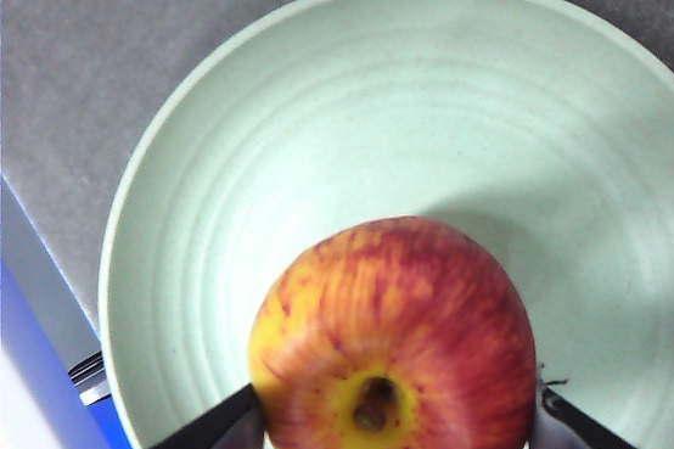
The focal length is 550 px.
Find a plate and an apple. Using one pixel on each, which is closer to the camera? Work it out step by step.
Plate: pixel (512, 121), depth: about 16.8 cm
Apple: pixel (393, 347), depth: about 10.8 cm
Comparison: 10.8 < 16.8
Closer to the camera: apple
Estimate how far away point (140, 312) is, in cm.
18.3
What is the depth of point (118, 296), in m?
0.18
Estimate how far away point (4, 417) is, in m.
0.22
